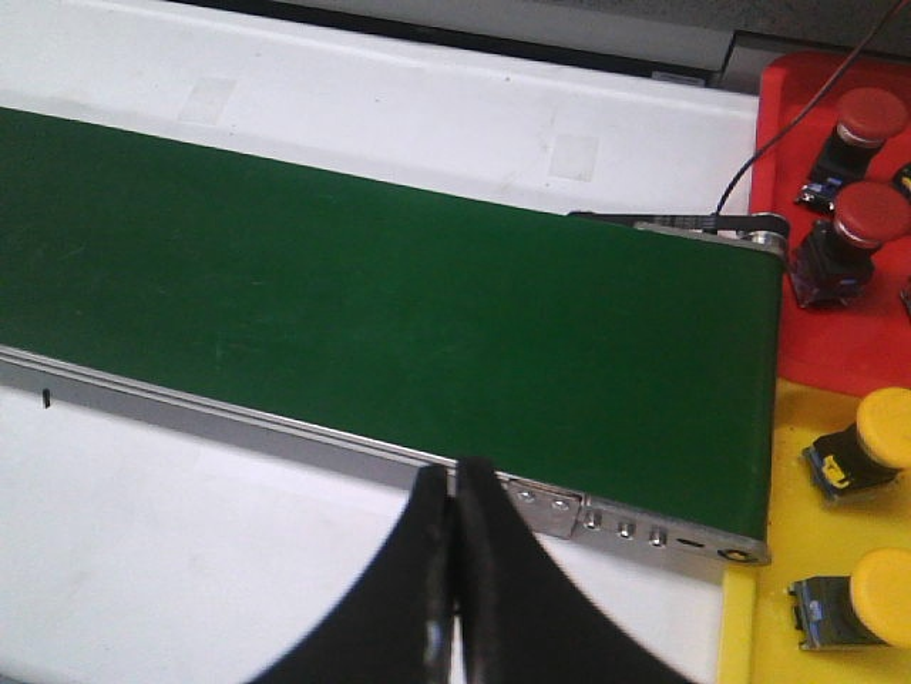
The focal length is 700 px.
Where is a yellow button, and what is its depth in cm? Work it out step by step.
Position in the image: (880, 580)
Edges: (880, 549), (880, 637)
Size in pixels = 637 - 549 = 88 px
Physical size ≈ 3.3 cm
Distance from the camera = focal length * physical size / size in pixels = 700 * 3.3 / 88 = 26.2 cm
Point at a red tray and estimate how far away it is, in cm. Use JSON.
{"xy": [851, 349], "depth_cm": 40.8}
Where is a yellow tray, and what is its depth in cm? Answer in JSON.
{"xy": [817, 537], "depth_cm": 35.9}
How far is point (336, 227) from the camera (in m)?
0.383
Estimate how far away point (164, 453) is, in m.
0.399
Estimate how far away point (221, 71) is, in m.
0.552
